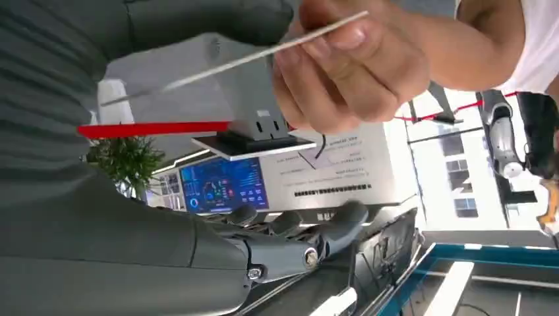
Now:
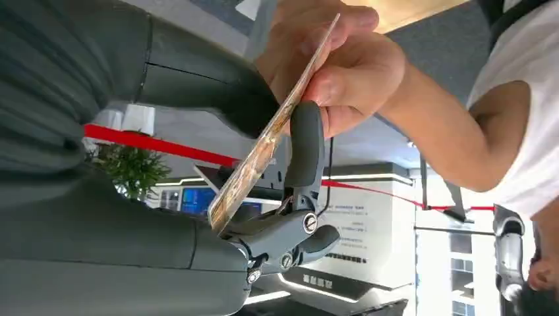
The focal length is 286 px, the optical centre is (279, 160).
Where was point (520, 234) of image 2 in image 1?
[509, 116]
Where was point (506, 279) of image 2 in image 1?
[503, 160]
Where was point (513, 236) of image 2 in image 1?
[503, 120]
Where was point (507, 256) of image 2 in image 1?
[500, 140]
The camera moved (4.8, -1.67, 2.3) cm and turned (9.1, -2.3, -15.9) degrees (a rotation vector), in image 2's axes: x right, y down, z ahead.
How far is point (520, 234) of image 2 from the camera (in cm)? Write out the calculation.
Same point in image 1: (509, 116)
Lens distortion: small
Corrected for the turn = (509, 116) rotated by (-9.1, 2.3, 15.9) degrees = (527, 229)
Shift in x = 527 - 520 = 7 px, too small to triangulate
Depth: about 129.8 cm
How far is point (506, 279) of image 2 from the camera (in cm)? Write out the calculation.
Same point in image 1: (503, 160)
Lens distortion: small
Corrected for the turn = (503, 160) rotated by (-9.1, 2.3, 15.9) degrees = (514, 274)
Shift in x = 514 - 506 = 8 px, too small to triangulate
Depth: about 128.2 cm
